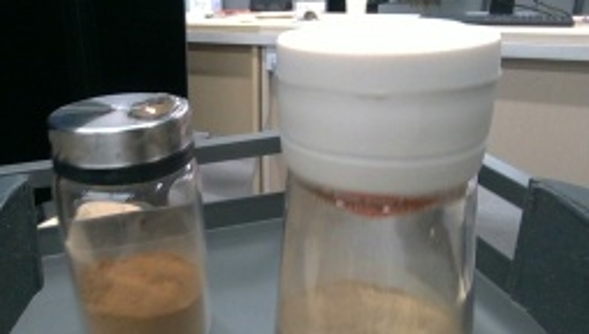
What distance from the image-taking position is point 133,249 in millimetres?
193

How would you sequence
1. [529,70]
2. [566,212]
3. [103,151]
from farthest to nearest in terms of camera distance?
[529,70] > [103,151] > [566,212]

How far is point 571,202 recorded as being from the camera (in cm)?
9.3

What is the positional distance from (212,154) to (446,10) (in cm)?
222.0

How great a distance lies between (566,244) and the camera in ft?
0.30

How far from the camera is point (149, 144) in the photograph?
18.3 cm

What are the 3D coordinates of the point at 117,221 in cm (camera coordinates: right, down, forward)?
(-6.8, 2.1, 18.8)

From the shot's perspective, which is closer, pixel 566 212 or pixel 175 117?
pixel 566 212

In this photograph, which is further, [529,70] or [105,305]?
[529,70]

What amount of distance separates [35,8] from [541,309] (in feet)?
5.56

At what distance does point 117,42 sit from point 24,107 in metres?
0.40

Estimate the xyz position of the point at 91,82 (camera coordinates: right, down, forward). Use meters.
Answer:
(-0.589, -0.246, 1.398)

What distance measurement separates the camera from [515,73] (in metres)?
1.62

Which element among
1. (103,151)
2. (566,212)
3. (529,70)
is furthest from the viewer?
(529,70)

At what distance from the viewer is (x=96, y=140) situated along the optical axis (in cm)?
17.6

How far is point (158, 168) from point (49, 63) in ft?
5.17

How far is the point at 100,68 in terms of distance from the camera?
4.614 ft

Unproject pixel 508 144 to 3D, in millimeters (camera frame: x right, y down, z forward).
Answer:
(671, -71, 1693)

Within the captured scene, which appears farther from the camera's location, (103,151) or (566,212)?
(103,151)

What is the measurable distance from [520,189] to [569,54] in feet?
4.87

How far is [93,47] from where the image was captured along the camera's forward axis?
4.540 ft

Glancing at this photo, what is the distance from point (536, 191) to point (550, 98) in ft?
5.52

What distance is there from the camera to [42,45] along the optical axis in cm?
150.9
